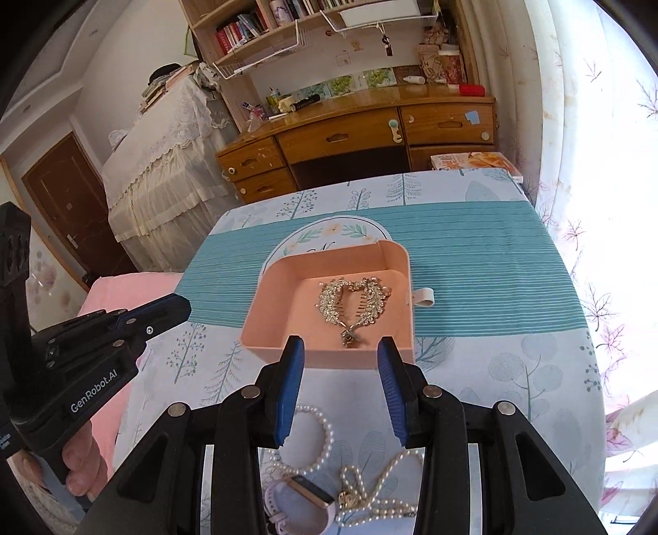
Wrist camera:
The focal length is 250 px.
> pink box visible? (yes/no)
yes
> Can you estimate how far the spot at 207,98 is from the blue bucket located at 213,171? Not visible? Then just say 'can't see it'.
can't see it
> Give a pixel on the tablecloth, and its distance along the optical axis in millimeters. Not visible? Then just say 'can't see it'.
493,267, 260 mm
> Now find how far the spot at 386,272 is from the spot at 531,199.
Around 673 mm.
